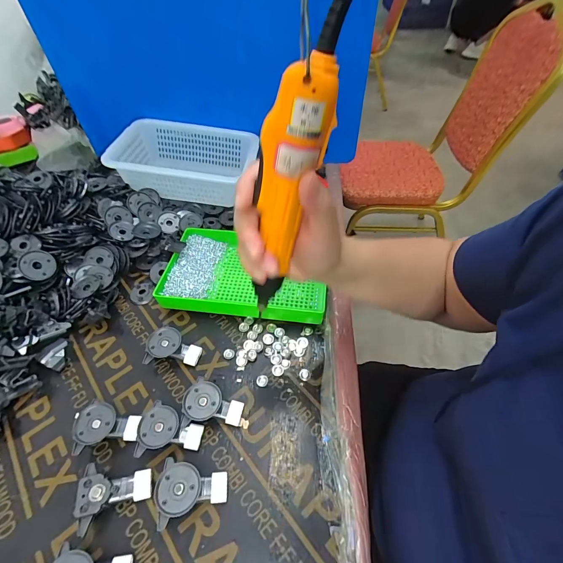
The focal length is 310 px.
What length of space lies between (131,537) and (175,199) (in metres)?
0.52

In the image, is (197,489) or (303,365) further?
(303,365)

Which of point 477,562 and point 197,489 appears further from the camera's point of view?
point 197,489

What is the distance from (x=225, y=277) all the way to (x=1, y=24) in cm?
105.3

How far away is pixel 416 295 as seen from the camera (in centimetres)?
36.6

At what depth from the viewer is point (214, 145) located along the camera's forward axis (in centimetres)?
67.0

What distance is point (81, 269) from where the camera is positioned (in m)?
0.48

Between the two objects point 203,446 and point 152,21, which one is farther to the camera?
point 152,21

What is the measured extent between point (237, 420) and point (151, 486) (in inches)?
4.16

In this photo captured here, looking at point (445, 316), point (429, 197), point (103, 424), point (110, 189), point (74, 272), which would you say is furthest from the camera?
point (429, 197)

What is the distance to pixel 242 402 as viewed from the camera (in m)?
0.38

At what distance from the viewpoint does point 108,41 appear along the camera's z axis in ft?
1.67

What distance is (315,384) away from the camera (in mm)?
393

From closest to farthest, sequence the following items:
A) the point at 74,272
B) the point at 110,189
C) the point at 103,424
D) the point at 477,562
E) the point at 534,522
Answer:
1. the point at 534,522
2. the point at 477,562
3. the point at 103,424
4. the point at 74,272
5. the point at 110,189

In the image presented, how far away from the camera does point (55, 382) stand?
40.8cm

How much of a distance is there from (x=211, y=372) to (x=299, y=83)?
1.124ft

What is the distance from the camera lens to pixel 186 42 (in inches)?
18.67

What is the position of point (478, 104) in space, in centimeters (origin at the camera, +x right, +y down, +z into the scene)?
(65.1, -58.5, 103.0)

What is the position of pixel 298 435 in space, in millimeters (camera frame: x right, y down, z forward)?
(19, 175, 355)

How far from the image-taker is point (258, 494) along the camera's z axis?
32.2 centimetres

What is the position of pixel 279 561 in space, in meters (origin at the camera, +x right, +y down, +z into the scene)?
(-0.002, 0.258, 0.287)

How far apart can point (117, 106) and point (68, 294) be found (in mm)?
451

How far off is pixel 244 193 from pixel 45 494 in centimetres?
37.6
